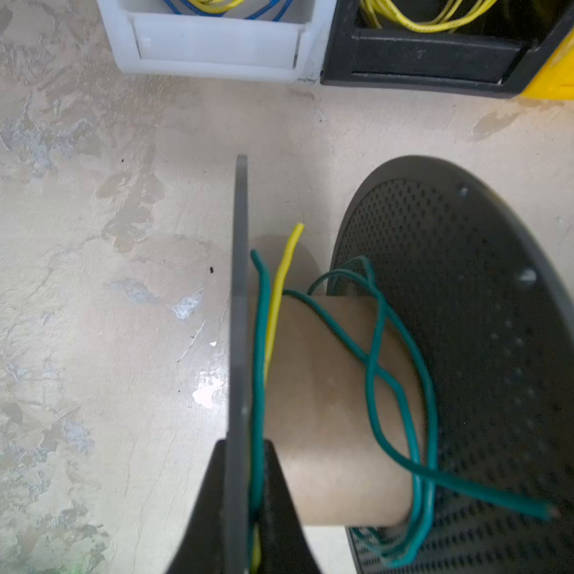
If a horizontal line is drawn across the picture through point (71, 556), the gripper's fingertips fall above it.
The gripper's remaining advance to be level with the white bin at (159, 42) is 15.5 cm.
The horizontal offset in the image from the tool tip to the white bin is 4.7 cm left.
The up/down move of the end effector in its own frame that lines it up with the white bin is 11.7 cm up.
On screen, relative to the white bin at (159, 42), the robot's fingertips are lower.
